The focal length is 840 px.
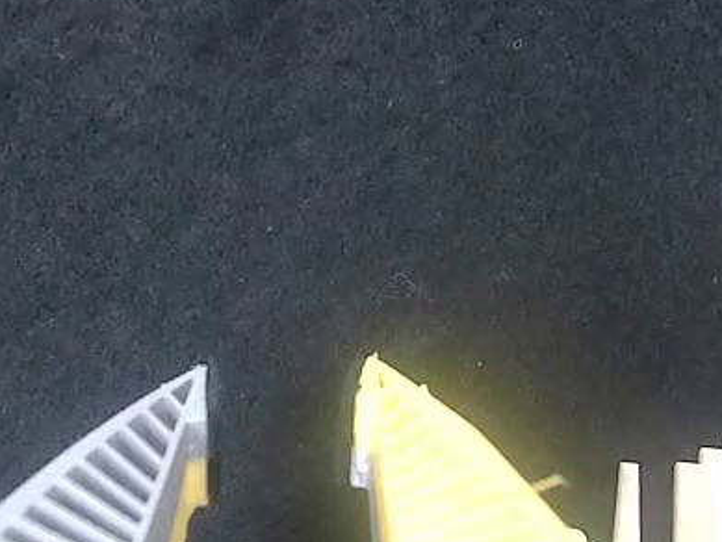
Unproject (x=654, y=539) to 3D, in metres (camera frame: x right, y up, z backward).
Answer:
(0.061, -0.056, -0.182)

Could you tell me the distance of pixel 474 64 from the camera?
0.190 m

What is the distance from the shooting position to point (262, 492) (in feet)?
0.545

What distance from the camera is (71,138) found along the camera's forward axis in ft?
0.552

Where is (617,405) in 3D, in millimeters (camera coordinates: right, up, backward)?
(55, -29, -185)

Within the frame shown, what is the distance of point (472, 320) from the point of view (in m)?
0.181

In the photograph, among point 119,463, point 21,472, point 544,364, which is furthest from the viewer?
point 544,364

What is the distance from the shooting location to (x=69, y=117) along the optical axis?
0.169m

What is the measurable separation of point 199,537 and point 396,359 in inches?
2.08

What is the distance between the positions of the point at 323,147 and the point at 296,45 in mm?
23

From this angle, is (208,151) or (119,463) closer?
(119,463)

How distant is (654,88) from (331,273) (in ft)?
0.288

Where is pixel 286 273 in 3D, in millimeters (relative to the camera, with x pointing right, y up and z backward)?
(-15, -1, -174)

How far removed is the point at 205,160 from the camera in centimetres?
17.4

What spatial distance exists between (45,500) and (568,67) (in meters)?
0.148

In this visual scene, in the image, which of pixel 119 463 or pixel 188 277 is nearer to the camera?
pixel 119 463

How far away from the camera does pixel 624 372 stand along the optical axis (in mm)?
187

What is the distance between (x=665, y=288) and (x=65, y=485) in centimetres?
14.0

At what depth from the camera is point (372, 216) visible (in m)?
0.180

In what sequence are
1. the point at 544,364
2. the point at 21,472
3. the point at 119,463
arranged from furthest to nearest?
1. the point at 544,364
2. the point at 21,472
3. the point at 119,463

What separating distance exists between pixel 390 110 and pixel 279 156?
0.027 metres

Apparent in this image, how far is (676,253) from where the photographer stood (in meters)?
0.194

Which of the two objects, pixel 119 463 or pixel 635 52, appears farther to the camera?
pixel 635 52
